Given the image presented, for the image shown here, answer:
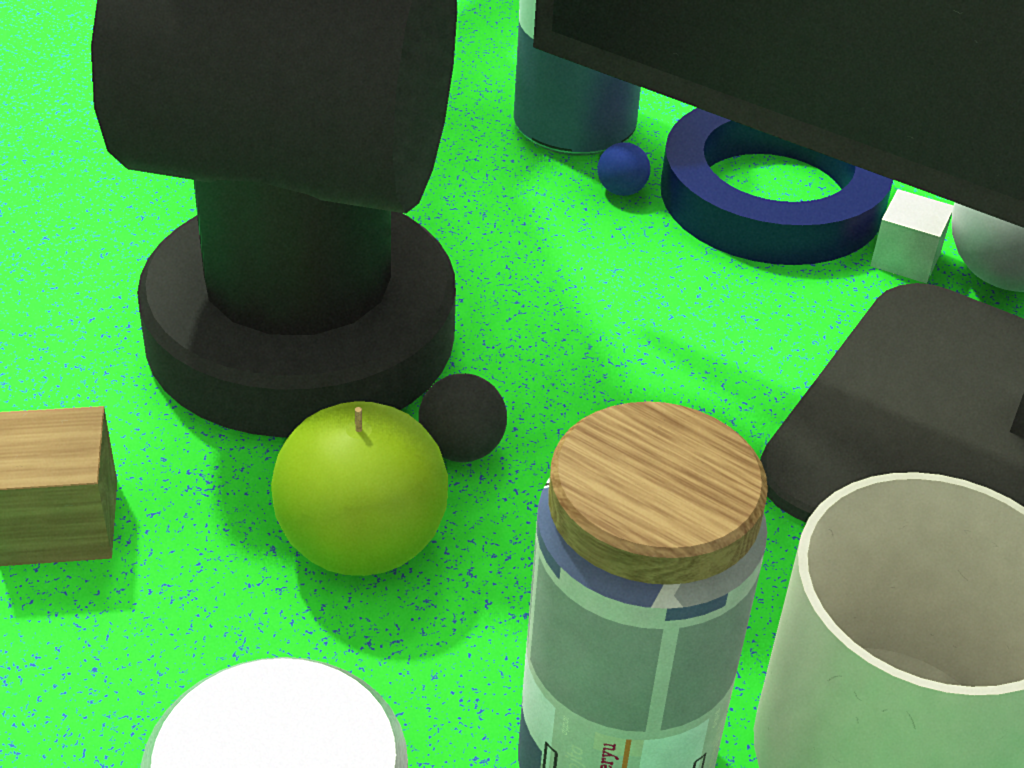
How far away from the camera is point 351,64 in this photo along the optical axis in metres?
0.55

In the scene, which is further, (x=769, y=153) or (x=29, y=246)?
(x=769, y=153)

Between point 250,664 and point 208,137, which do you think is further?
point 208,137

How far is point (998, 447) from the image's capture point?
2.160 feet

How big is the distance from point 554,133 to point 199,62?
283mm

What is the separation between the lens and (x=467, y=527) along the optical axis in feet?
2.05

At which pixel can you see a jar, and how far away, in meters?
[640,590], 0.436 meters

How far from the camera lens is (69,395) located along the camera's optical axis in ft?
2.20

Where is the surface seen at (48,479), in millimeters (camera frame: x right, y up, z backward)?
(-170, -35, -576)

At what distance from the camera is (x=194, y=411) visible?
0.66m

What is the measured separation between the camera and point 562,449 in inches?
17.79

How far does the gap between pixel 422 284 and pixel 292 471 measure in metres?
0.14

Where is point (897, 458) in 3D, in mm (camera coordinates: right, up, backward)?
(160, -31, -651)

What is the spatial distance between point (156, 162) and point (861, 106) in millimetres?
271

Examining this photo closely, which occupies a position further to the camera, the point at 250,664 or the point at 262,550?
the point at 262,550

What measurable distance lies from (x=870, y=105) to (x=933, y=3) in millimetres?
50

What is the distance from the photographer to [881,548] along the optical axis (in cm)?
54.6

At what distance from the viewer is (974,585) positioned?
54.5 cm
